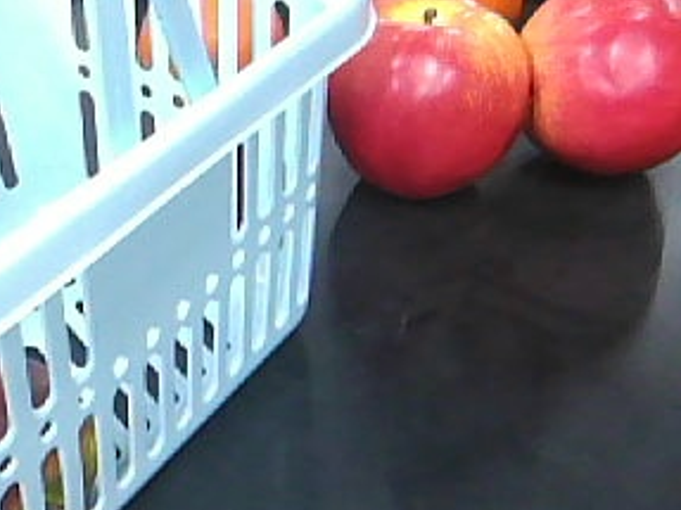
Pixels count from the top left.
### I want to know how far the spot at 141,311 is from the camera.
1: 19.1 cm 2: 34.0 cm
2: 34.0 cm

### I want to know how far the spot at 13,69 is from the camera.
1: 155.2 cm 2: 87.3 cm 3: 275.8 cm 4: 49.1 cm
4: 49.1 cm

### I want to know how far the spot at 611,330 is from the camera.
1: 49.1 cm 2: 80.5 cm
1: 49.1 cm

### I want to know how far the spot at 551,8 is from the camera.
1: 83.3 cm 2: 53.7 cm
2: 53.7 cm

